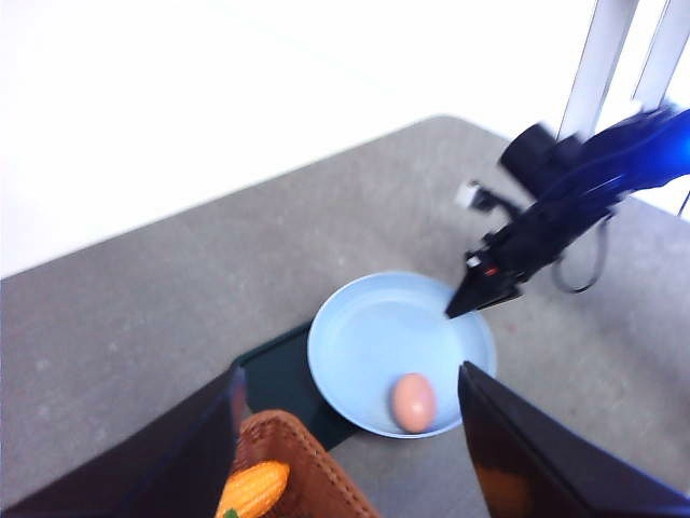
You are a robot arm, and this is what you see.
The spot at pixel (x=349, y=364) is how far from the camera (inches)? approx. 23.9 in
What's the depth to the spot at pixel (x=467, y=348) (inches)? approx. 24.5 in
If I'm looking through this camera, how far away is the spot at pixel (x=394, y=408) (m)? approx. 0.547 m
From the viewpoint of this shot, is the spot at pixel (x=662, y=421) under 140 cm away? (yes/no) yes
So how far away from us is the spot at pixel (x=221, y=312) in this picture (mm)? approx. 685 mm
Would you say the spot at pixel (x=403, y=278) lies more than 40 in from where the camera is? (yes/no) no
